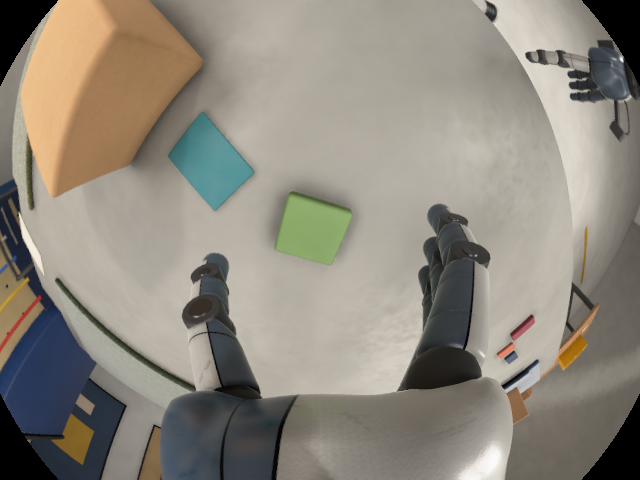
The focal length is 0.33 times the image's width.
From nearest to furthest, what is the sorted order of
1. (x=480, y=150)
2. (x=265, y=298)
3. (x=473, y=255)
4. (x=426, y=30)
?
(x=473, y=255) → (x=426, y=30) → (x=480, y=150) → (x=265, y=298)

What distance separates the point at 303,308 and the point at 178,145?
35.0 centimetres

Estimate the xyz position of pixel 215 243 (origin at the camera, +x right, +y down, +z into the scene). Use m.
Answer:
(-0.172, 0.006, 0.324)

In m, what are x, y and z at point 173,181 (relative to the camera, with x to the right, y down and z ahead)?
(-0.229, -0.092, 0.272)

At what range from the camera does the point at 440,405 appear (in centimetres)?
2.4

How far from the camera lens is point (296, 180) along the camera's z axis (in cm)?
27.6

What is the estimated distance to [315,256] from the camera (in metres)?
0.306

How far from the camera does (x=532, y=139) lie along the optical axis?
0.707 ft

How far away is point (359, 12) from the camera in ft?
0.521

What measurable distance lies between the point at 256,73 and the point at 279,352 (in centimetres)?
55.5

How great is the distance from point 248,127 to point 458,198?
321mm

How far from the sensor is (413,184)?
27.4 cm

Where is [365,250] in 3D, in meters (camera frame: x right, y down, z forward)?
(0.071, 0.016, 0.326)

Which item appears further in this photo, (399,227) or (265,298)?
(265,298)

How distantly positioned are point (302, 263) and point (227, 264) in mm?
208

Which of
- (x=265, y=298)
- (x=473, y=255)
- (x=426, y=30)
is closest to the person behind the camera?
(x=473, y=255)

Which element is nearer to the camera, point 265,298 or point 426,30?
point 426,30

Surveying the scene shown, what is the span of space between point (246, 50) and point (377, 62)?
0.168 meters

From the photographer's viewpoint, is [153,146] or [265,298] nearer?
[153,146]

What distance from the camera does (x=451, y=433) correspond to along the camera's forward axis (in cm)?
1.8

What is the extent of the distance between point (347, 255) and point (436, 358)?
0.969ft

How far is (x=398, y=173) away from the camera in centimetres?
26.8

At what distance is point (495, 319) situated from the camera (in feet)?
1.428
